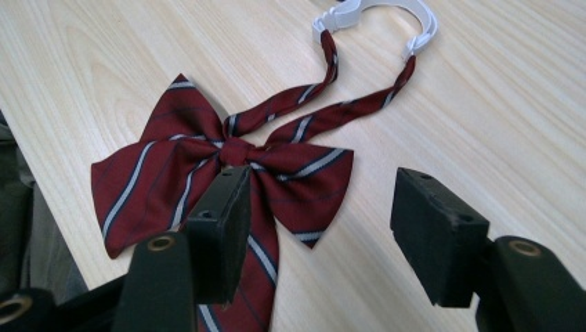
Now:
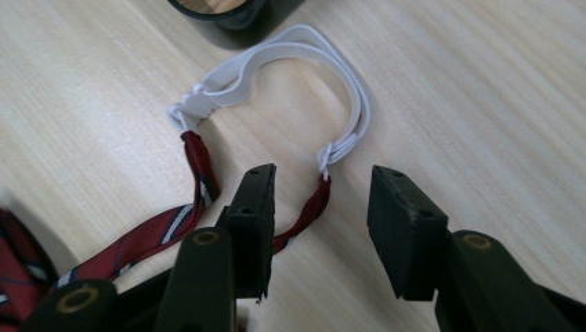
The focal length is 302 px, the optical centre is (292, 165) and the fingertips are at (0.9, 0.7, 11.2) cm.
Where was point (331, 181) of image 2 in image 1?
[416, 58]
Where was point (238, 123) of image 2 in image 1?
[349, 39]
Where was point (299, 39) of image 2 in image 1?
out of view
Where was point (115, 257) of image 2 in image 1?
[264, 111]
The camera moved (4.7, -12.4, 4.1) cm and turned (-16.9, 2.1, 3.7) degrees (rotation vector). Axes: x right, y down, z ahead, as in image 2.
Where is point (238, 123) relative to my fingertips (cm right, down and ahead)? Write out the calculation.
Same point in image 1: (349, 39)
Lens distortion: small
With the camera's turn undone = (349, 39) rotated by (16.9, -2.1, -3.7) degrees = (335, -87)
Disparity in y = -87 - 123 = -210 px
Pixels from centre = -87 - 165 = -252 px
Depth = (focal length * move down - pixels from centre * move ahead) / disparity = (302 * (-12.4) - (-252) * 4.1) / (-210) = (-3744.8 - (-1033.2)) / (-210) = -2711.6 / (-210) = 12.9 cm
Right of the camera = (x - centre x) * depth / focal length = (238 - 292) * 12.9 / 302 = -2.3 cm
Down from the camera = (y - centre y) * depth / focal length = (123 - 165) * 12.9 / 302 = -1.8 cm
From the fingertips = (right, down, depth) - fingertips = (-2.3, -1.8, 12.9) - (0.9, 0.7, 11.2) = (-3.2, -2.5, 1.7) cm
Between the fingers? no
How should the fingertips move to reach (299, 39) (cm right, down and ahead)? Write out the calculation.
Same point in image 1: out of view, so can't triangulate
Depth ≈ 12.6 cm
Right of the camera = (x - centre x) * depth / focal length = (299 - 292) * 12.6 / 302 = 0.3 cm
Down from the camera = (y - centre y) * depth / focal length = (39 - 165) * 12.6 / 302 = -5.3 cm
From the fingertips = (right, down, depth) - fingertips = (0.3, -5.3, 12.6) - (0.9, 0.7, 11.2) = (-0.6, -6.0, 1.4) cm
Between the fingers? no
